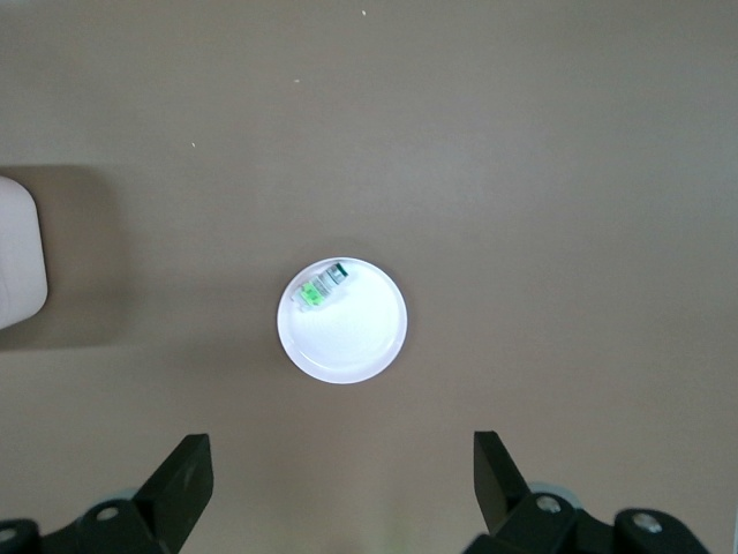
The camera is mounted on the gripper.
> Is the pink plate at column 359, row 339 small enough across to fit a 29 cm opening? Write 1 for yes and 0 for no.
1
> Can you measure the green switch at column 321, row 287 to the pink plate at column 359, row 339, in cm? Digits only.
10.1
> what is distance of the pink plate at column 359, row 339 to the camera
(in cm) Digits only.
66.0
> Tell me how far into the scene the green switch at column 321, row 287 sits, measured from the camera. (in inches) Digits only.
24.4
